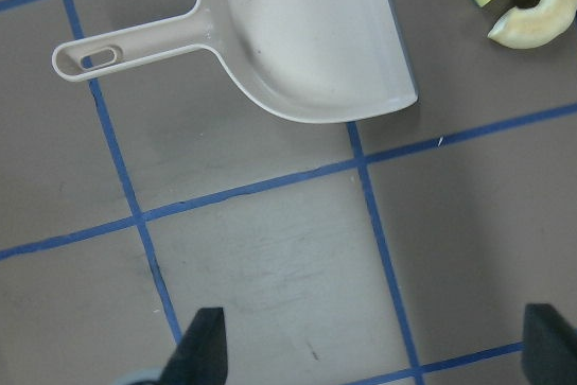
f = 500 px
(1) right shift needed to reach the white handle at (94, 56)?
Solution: No
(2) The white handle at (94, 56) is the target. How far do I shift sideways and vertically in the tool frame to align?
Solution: Left by 24.2 cm, up by 9.8 cm
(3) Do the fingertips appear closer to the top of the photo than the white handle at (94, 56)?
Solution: No
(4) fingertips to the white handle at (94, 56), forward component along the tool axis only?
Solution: 31.7 cm
